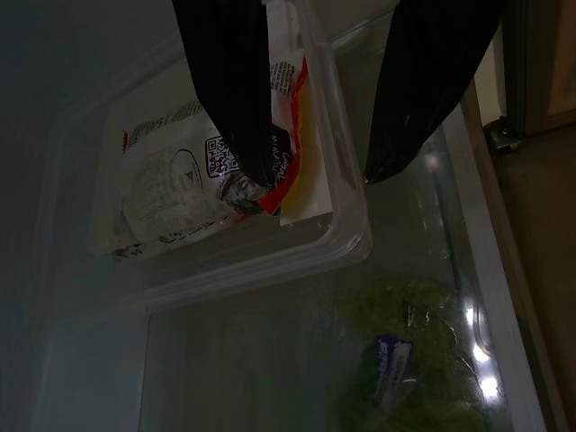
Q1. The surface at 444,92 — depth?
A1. About 7.4 cm.

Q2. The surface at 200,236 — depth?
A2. About 20.8 cm.

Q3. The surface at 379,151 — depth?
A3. About 9.2 cm.

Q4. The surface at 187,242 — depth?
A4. About 21.1 cm.

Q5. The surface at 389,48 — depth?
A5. About 7.8 cm.

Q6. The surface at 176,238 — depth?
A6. About 20.6 cm.

